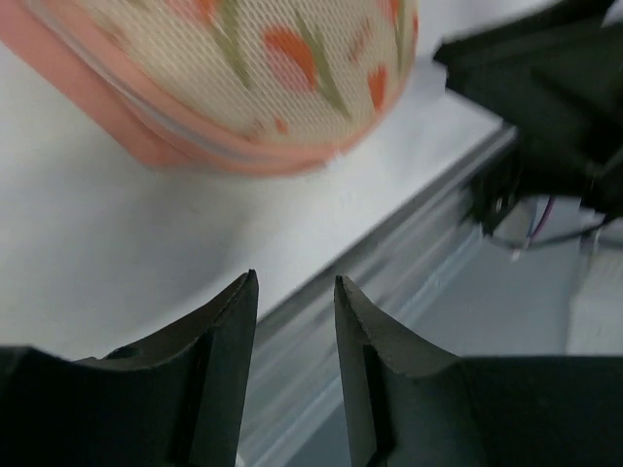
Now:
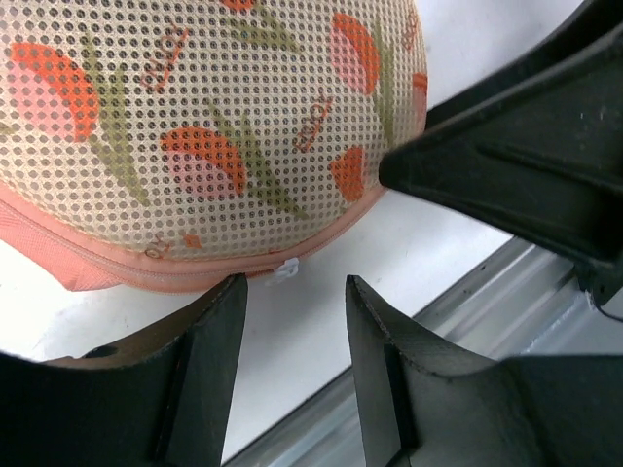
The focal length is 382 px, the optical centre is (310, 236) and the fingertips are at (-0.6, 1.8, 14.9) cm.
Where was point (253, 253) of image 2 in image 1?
[315, 143]
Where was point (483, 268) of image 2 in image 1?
[413, 200]
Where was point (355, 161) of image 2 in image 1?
[381, 75]
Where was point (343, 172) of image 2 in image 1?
[373, 83]
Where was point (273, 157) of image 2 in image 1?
[331, 61]
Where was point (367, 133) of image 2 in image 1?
[388, 54]
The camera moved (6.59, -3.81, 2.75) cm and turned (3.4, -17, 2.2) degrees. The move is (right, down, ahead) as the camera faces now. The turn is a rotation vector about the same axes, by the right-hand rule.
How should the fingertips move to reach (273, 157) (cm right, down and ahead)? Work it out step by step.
Same point in image 1: (331, 61)
Lens distortion: small
Without the rotation = (331, 61) rotated by (-3.4, 17, -2.2) degrees = (441, 75)
Disparity in x = 441 − 273 = 168 px
Pixels from centre = 441 − 310 = 131 px
Depth = (focal length × move right − pixels from centre × move ahead) / disparity = (382 × 6.59 − 131 × 2.75) / 168 = (2517.38 − 360.25) / 168 = 2157.13 / 168 = 12.8 cm
Right of the camera = (x − centre x) × depth / focal length = (273 − 310) × 12.8 / 382 = -1.2 cm
Down from the camera = (y − centre y) × depth / focal length = (157 − 236) × 12.8 / 382 = -2.6 cm
From the fingertips = (right, down, depth) − fingertips = (-1.2, -2.6, 12.8) − (-0.6, 1.8, 14.9) = (-0.6, -4.4, -2.1) cm
Between the fingers? no
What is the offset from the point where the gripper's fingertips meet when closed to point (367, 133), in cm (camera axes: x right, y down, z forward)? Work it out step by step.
Same point in image 1: (388, 54)
Lens distortion: small
Without the rotation = (388, 54) rotated by (-3.4, 17, -2.2) degrees = (506, 58)
Disparity in x = 506 − 367 = 139 px
Pixels from centre = 506 − 310 = 196 px
Depth = (focal length × move right − pixels from centre × move ahead) / disparity = (382 × 6.59 − 196 × 2.75) / 139 = (2517.38 − 539) / 139 = 1978.38 / 139 = 14.2 cm
Right of the camera = (x − centre x) × depth / focal length = (367 − 310) × 14.2 / 382 = 2.1 cm
Down from the camera = (y − centre y) × depth / focal length = (133 − 236) × 14.2 / 382 = -3.8 cm
From the fingertips = (right, down, depth) − fingertips = (2.1, -3.8, 14.2) − (-0.6, 1.8, 14.9) = (2.7, -5.6, -0.7) cm
Between the fingers? no
